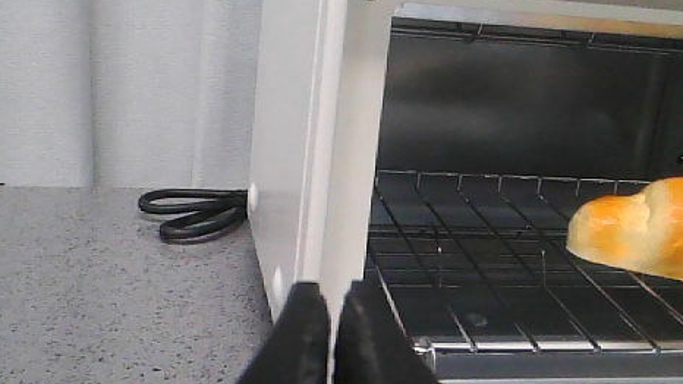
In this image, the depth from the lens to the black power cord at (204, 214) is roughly 0.532 metres.
